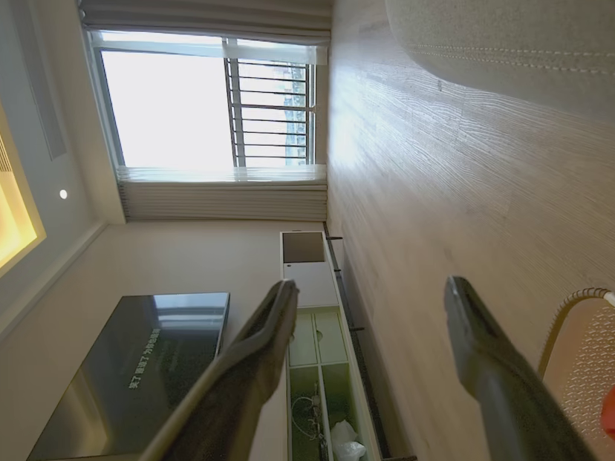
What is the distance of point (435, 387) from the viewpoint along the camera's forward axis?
1.16 meters

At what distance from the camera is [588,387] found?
0.40 meters

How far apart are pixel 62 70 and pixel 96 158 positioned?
73.4 cm

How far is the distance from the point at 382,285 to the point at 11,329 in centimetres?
239.9

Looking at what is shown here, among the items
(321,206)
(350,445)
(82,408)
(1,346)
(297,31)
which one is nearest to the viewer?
(350,445)

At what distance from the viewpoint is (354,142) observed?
7.640 ft

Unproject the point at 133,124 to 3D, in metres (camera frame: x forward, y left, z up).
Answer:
(3.677, 1.582, 0.979)

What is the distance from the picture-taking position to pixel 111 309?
2.73 metres

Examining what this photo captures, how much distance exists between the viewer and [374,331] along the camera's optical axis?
1.95 metres

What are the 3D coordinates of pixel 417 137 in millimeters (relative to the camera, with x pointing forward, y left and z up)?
(1231, -380, 320)

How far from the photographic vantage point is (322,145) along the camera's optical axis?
373.3 cm

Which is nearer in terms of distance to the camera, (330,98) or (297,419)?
(297,419)

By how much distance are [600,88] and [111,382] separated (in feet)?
7.76

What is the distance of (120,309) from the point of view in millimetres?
2591

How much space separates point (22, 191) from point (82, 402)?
1.78 meters

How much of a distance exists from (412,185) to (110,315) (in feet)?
7.00

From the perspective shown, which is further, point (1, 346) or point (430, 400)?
point (1, 346)

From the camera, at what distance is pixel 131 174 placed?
148.17 inches

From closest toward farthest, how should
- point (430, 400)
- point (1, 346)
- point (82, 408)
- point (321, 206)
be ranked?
point (430, 400) → point (82, 408) → point (1, 346) → point (321, 206)

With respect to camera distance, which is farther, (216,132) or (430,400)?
(216,132)

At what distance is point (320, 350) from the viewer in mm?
1804

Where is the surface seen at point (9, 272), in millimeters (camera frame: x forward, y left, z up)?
(2893, 2073, -293)

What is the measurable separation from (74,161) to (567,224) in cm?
394.1
